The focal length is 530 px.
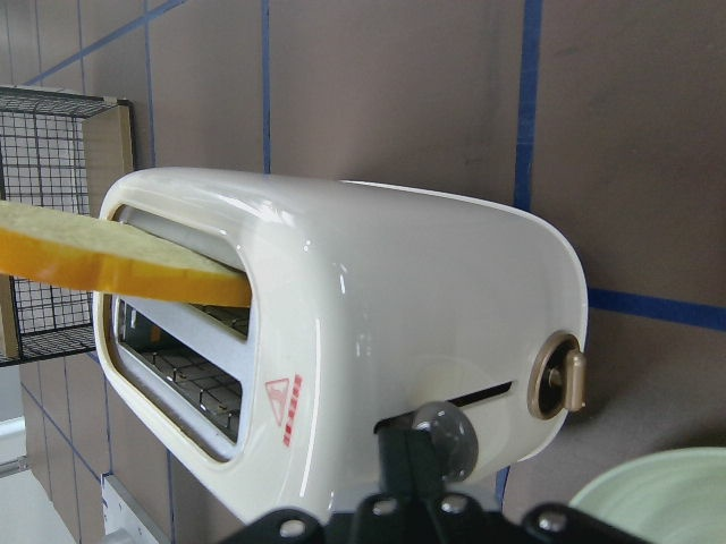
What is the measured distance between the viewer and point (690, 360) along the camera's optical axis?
23.3cm

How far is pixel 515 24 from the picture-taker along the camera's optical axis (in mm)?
276

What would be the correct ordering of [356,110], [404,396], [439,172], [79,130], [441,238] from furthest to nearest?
[79,130] > [356,110] > [439,172] > [441,238] > [404,396]

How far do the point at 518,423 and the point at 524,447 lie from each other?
2.0 cm

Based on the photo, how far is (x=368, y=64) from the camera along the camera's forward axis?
35.6 cm

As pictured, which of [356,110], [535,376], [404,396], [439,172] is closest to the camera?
[404,396]

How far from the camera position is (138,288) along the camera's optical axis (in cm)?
18.3

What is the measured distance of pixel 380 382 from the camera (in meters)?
0.157

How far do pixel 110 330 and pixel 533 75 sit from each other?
268mm

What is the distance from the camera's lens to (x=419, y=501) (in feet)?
0.389

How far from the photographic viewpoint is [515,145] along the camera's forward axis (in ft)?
0.931

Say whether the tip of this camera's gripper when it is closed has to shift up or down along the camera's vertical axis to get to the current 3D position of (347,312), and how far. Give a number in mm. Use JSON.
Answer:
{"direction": "up", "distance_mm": 46}

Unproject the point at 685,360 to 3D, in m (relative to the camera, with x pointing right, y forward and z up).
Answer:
(0.143, 0.234, -0.040)

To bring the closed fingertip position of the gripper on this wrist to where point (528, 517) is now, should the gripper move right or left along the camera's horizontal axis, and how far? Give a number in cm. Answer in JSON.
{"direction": "right", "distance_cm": 2.2}

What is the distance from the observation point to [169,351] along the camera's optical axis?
29.3cm

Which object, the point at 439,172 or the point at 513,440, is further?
the point at 439,172

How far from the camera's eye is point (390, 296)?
0.164 meters

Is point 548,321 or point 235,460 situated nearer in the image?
point 235,460

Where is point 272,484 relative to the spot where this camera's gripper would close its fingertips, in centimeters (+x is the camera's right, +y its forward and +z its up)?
(-4.3, 1.6, -1.4)

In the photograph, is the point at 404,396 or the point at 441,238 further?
the point at 441,238

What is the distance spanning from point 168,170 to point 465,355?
16.4cm

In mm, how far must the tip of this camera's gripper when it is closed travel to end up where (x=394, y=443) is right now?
17

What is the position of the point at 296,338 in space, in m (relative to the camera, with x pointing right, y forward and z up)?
(-0.021, 0.164, -0.021)

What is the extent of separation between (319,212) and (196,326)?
0.087 meters

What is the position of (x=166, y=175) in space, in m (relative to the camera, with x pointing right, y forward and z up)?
(-0.092, 0.244, 0.045)

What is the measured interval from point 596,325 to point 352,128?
0.693 feet

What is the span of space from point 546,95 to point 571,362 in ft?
0.446
